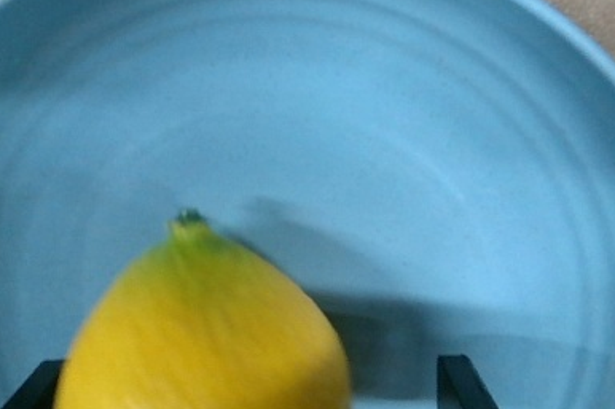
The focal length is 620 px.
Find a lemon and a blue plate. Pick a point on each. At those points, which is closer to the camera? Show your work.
Lemon: pixel (204, 400), depth ~ 10.9 cm
Blue plate: pixel (364, 102), depth ~ 14.0 cm
Depths: 10.9 < 14.0
Closer to the camera: lemon
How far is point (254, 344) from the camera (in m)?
0.116
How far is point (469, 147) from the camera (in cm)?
14.0
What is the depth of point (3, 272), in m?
0.154
